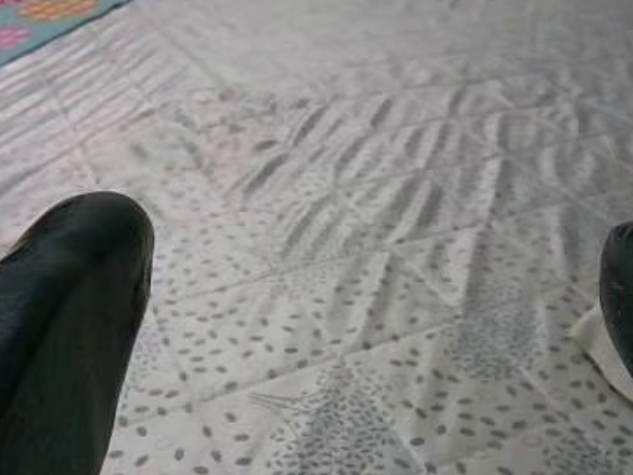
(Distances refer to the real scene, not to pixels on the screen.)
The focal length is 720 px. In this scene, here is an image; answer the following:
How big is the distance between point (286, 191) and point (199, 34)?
1.639 feet

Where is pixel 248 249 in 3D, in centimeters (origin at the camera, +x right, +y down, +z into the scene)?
(-5.7, 0.9, 58.9)

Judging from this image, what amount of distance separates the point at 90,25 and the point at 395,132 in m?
0.597

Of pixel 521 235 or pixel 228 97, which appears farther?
pixel 228 97

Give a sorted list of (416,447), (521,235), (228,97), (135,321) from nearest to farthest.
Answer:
(135,321) → (416,447) → (521,235) → (228,97)

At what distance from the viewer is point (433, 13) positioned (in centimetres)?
117.5

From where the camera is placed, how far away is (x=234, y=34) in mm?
1066

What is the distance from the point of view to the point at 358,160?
2.373 ft

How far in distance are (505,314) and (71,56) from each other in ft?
2.417

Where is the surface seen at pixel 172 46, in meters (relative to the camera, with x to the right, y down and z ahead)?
(-0.209, -0.277, 1.020)

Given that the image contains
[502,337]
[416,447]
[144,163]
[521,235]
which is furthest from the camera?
[144,163]

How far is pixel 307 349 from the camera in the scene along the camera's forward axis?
49.0cm

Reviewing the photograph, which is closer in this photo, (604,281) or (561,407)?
(604,281)

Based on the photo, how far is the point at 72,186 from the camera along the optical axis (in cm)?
67.8

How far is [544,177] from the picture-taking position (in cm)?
70.1

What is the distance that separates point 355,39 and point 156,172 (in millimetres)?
472

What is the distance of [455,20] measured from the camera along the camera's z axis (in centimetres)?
113.8

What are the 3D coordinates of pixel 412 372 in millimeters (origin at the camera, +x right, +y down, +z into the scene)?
(63, 88, 472)

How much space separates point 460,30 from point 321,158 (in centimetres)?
49.0

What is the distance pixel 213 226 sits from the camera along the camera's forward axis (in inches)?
24.29

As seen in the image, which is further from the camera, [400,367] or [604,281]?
[400,367]

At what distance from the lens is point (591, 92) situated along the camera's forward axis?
890mm
